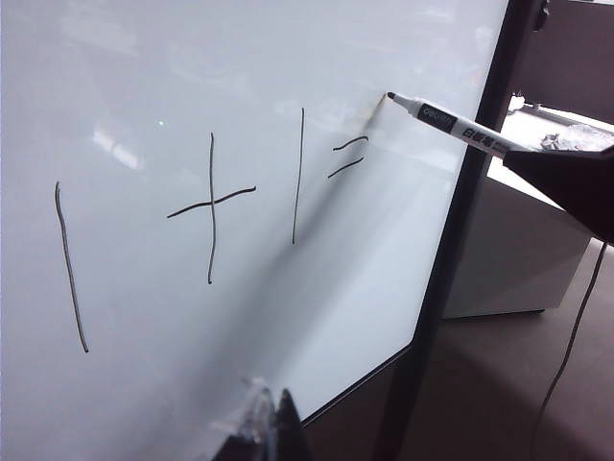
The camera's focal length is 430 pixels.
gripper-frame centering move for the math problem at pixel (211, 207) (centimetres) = 6 to the left and 4 down
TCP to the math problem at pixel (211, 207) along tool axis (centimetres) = 19
